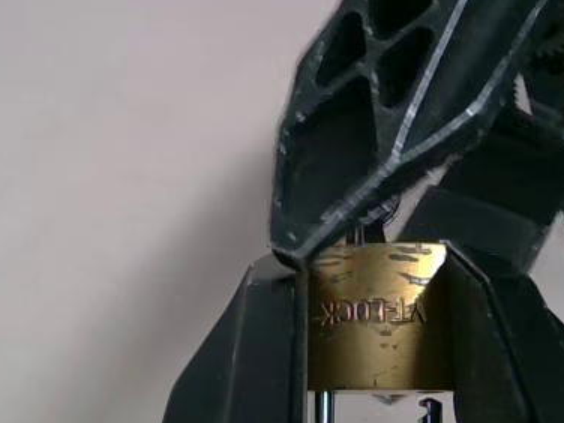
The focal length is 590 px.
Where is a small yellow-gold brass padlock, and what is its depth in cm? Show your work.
Location: (377, 336)
Edges: (379, 245), (379, 390)
Size in pixels = 390 − 245 = 145 px
Physical size ≈ 2.3 cm
Distance = focal length × physical size ÷ size in pixels = 590 × 2.3 ÷ 145 = 9.4 cm
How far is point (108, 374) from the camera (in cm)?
22.5
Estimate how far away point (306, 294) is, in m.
0.087
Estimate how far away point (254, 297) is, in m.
0.085
